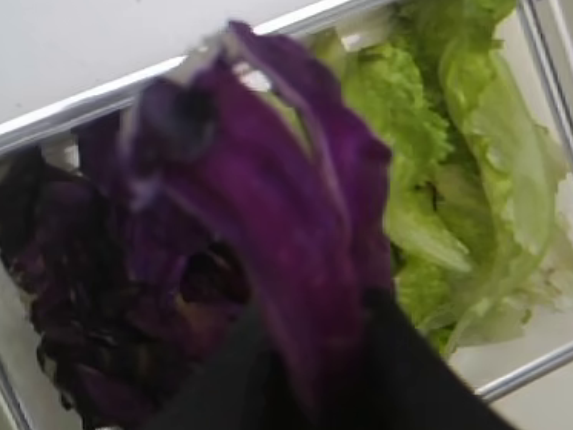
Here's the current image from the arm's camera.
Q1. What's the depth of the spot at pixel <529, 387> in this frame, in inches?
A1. 11.9 inches

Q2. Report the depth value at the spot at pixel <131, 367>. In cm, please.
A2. 24.8 centimetres

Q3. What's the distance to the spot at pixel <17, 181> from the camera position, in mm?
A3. 224 millimetres

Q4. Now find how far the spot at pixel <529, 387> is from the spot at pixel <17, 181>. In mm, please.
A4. 207 millimetres

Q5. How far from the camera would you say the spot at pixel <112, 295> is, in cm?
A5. 24.0 centimetres

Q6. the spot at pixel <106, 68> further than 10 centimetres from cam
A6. yes

